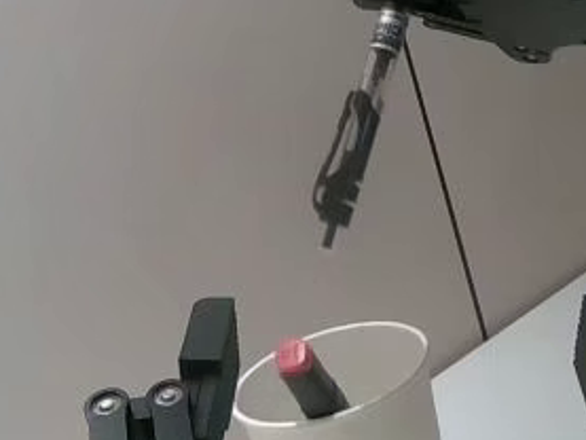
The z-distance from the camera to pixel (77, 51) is 43.9cm.
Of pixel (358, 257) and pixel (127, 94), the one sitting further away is pixel (358, 257).
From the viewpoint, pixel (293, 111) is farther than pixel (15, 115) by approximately 8.8cm.
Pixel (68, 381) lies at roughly 44.8cm from the camera.
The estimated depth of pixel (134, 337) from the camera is 46.7cm.
